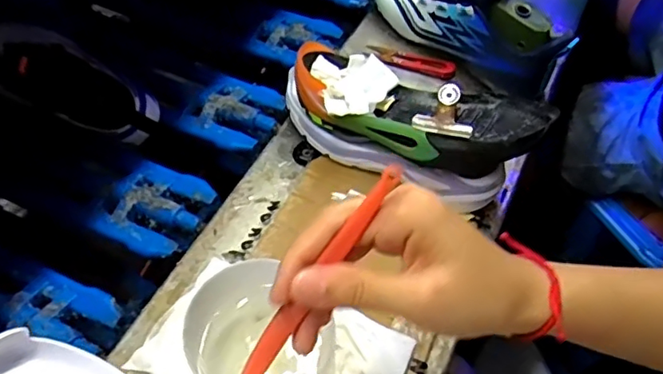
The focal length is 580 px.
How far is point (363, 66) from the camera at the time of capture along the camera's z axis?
1.784 feet

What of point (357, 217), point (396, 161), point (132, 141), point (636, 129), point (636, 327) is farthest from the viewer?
point (636, 129)

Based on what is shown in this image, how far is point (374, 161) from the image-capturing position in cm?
52.8

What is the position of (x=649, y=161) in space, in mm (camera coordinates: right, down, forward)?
(423, -34, 742)

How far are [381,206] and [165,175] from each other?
39.1 centimetres

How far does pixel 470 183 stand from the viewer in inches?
19.50

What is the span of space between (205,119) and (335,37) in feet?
0.67

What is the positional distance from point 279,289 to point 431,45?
45.5 centimetres

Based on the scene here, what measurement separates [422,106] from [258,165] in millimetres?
166

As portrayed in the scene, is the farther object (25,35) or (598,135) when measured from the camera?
(598,135)

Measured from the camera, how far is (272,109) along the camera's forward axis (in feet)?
2.11

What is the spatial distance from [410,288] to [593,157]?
0.62 metres

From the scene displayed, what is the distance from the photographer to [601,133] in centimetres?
75.9

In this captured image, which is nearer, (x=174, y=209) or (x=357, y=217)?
(x=357, y=217)

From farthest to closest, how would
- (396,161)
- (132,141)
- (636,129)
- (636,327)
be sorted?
(636,129), (132,141), (396,161), (636,327)

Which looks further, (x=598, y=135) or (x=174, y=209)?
(x=598, y=135)

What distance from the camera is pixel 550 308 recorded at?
27.1cm

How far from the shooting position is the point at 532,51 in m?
0.56

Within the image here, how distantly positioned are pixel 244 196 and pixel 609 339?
0.34 m

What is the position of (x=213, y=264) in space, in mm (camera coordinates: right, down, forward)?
(-99, 65, 499)

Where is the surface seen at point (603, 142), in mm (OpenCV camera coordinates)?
(368, -60, 757)

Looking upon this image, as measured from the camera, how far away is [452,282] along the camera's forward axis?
25.1cm

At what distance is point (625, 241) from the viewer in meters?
0.78
